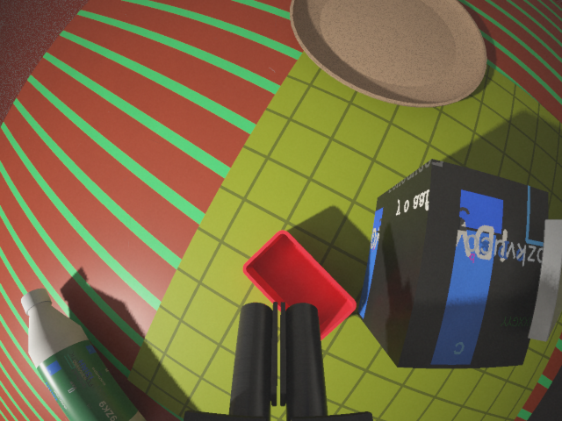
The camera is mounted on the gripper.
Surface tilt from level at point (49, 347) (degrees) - 38°
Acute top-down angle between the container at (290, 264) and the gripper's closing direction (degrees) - 46°
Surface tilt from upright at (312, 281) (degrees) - 90°
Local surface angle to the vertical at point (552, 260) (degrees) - 36°
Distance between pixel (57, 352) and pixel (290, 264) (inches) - 7.9 in
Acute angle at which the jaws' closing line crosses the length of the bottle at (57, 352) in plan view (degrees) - 52°
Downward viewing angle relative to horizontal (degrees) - 81°
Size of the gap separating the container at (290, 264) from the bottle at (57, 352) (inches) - 6.2 in
